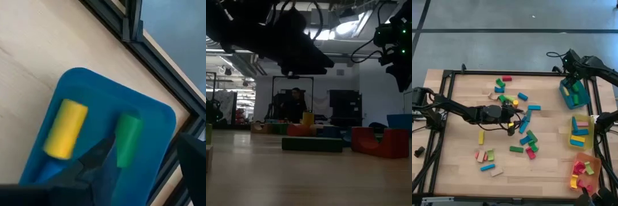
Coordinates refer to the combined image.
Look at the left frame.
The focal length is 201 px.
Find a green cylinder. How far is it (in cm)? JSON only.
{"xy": [127, 139], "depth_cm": 23.9}
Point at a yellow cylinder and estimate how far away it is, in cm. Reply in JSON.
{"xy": [66, 128], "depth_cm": 21.5}
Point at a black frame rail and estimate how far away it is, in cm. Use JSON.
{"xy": [133, 27], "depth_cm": 22.7}
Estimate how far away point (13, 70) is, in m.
0.216
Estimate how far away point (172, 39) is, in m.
1.276
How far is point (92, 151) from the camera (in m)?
0.082
